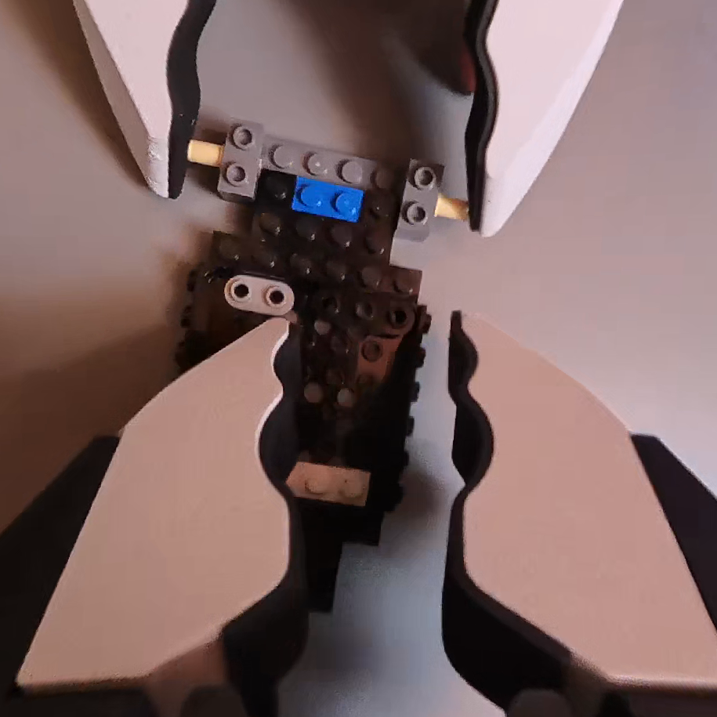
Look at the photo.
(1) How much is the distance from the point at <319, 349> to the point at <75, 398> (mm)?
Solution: around 56 mm
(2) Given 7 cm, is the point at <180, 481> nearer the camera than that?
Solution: nope
